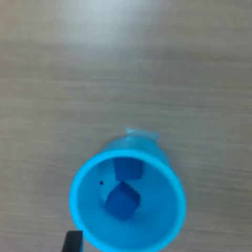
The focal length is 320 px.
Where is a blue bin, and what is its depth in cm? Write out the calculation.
Location: (77, 201)
Edge pixels: (70, 189), (183, 189)
Size in the image = 183 - 70 = 113 px
Real size ~ 9.7 cm
Distance = focal length * real size / size in the image = 320 * 9.7 / 113 = 27.5 cm
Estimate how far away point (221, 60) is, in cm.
30.5
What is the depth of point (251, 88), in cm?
30.7
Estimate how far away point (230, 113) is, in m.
0.316
